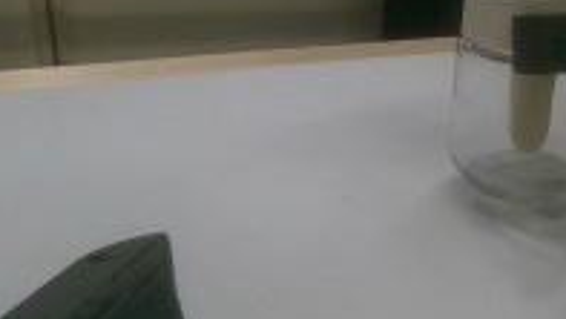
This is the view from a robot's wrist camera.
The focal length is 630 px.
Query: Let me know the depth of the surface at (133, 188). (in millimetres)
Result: I'd say 306 millimetres.
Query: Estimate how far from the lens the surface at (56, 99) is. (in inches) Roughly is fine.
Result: I'd estimate 15 inches.
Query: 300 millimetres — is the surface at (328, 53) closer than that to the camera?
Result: No.
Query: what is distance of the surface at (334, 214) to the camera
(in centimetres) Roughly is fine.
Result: Close to 29 centimetres.
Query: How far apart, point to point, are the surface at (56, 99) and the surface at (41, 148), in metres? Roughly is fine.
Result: About 0.06 metres apart.
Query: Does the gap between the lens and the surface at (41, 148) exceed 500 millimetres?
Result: No.
